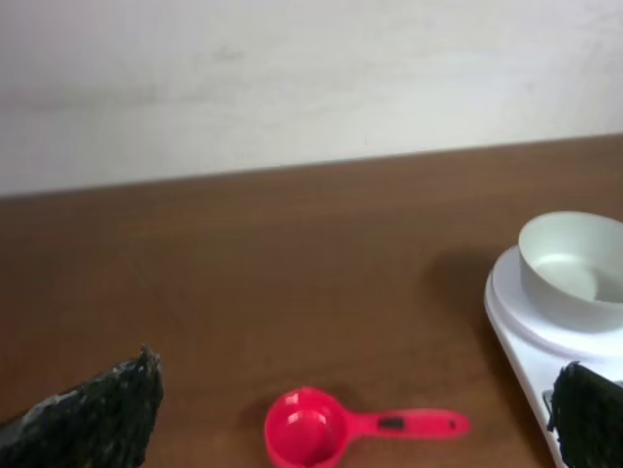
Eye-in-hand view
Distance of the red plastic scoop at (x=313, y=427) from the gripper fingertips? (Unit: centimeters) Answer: 24.6 cm from the fingertips.
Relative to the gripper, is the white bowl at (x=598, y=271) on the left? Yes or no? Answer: no
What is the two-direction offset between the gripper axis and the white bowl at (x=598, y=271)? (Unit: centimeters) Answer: You'd move 22.1 cm right and 13.2 cm down.
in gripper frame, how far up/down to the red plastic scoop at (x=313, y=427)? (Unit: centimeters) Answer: It's 19.4 cm down.
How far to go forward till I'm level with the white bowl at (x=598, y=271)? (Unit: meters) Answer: Around 0.268 m forward.
